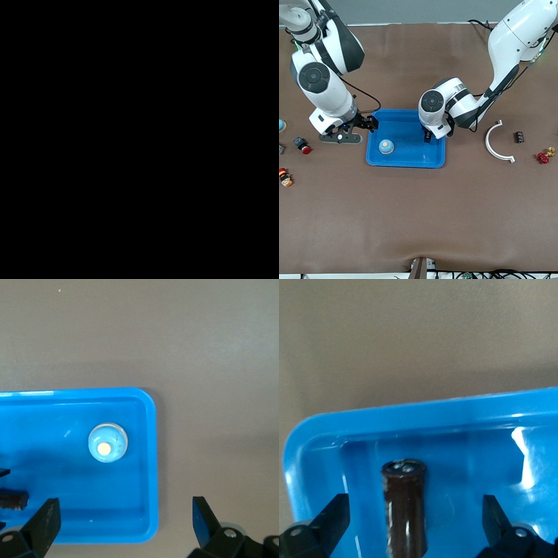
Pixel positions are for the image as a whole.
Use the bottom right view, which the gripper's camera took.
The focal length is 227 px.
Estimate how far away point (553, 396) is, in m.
0.11
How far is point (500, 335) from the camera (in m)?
0.14
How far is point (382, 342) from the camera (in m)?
0.15
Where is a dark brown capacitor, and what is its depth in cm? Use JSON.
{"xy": [405, 506], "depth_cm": 14.0}
